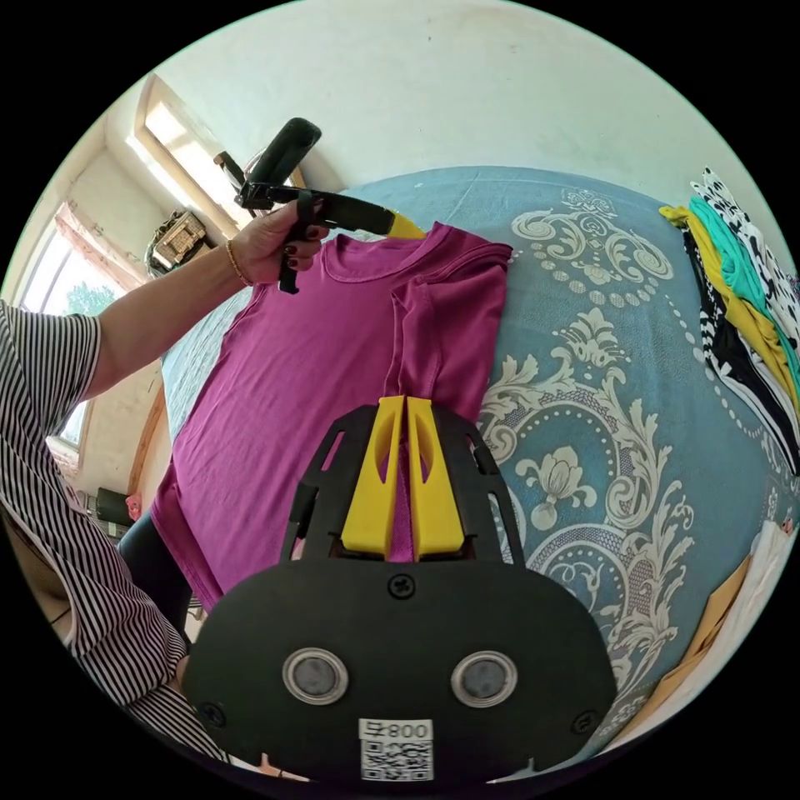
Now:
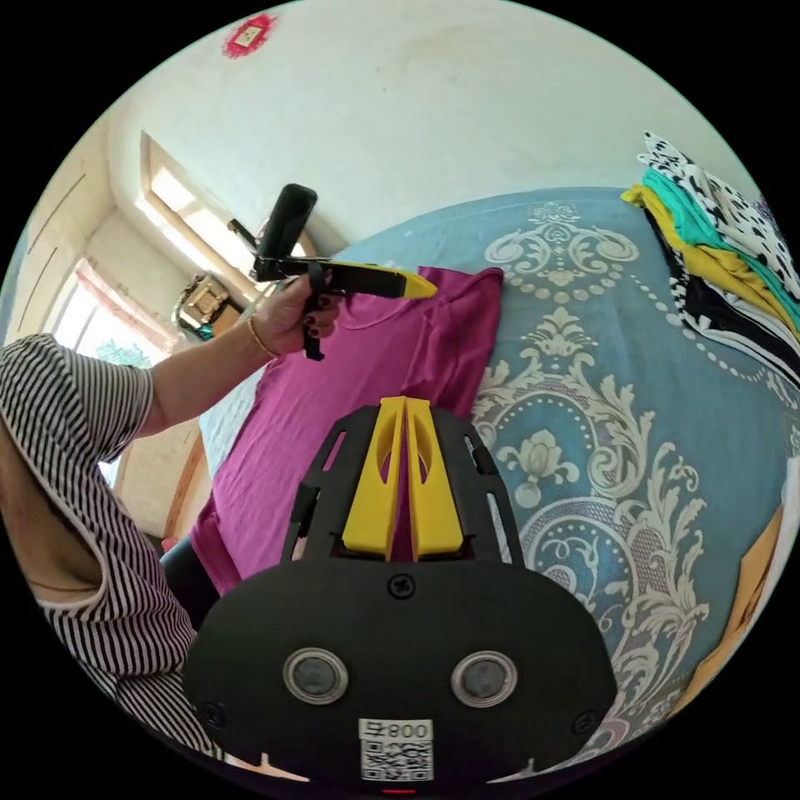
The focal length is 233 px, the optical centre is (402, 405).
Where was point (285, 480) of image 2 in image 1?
[254, 457]
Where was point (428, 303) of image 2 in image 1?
[438, 266]
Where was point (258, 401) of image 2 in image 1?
[225, 355]
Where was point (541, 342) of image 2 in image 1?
[574, 343]
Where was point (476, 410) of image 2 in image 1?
[495, 410]
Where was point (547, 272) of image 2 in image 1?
[583, 265]
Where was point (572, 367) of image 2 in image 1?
[605, 382]
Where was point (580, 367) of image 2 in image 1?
[612, 384]
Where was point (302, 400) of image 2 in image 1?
[276, 360]
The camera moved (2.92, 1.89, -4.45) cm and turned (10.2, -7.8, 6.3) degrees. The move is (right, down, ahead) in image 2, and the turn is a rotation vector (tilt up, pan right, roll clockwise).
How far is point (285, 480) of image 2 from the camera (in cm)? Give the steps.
Match in image 1: (254, 457)
Lens distortion: too large to triangulate
Depth by eye ≈ 28.7 cm
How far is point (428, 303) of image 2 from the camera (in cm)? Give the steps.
Match in image 1: (438, 266)
Lens distortion: too large to triangulate
Depth by eye ≈ 31.1 cm
